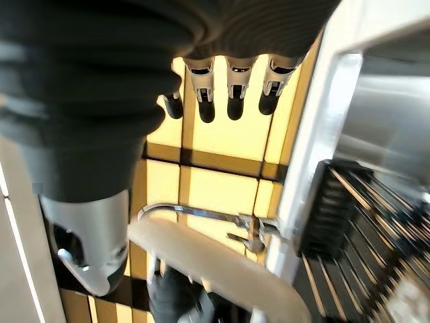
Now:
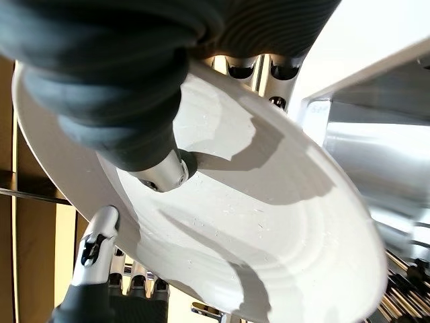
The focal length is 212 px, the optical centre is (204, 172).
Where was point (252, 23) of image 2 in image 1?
on the gripper
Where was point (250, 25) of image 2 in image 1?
on the gripper
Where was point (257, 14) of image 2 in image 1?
on the gripper
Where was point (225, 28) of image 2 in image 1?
on the gripper
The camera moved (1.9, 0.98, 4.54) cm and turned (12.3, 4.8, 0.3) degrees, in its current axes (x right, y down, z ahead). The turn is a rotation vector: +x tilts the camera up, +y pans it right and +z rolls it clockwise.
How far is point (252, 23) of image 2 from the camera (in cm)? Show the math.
Same point in image 1: it moves with the camera, so can't triangulate
Depth ≈ 6.5 cm
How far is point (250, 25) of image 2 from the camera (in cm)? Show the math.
Same point in image 1: it moves with the camera, so can't triangulate
Depth ≈ 6.6 cm
